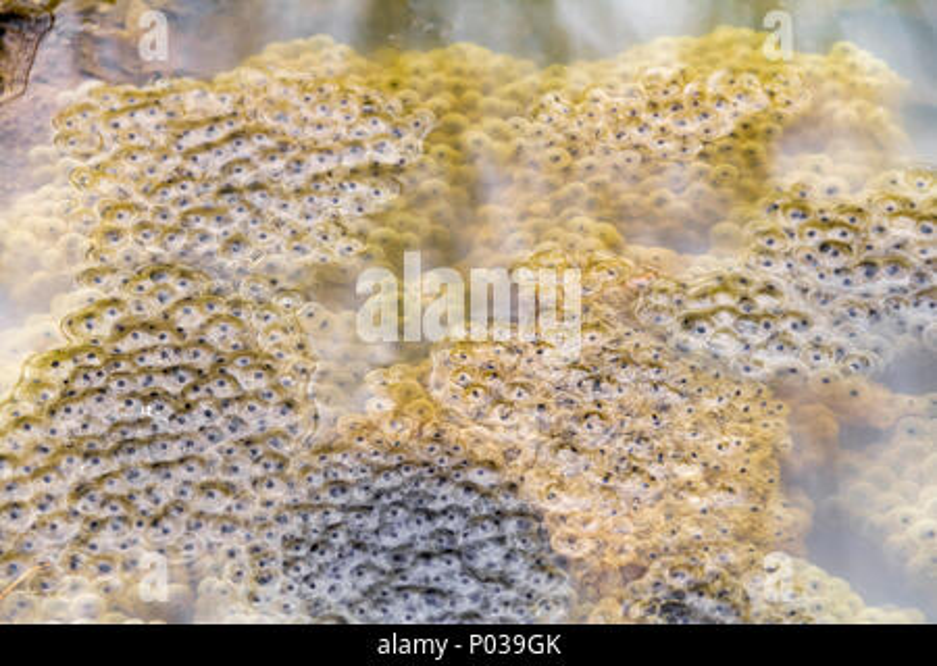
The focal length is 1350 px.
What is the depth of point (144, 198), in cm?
50.5
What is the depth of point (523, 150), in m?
0.521
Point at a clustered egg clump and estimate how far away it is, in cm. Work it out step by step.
Position in the image: (627, 442)
Edge pixels: (444, 346), (798, 533)
Apparent size = √((798 - 444)² + (533 - 346)²) = 400 px
True size ≈ 13.6 cm
Depth = focal length · true size / apparent size = 1350 · 13.6 / 400 = 45.9 cm
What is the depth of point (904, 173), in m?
0.500
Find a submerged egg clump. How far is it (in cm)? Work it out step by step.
Position in the image: (236, 169)
Edge pixels: (69, 177), (419, 152)
Apparent size = √((419 - 69)² + (177 - 152)²) = 351 px
True size ≈ 13.3 cm
Depth = focal length · true size / apparent size = 1350 · 13.3 / 351 = 51.2 cm
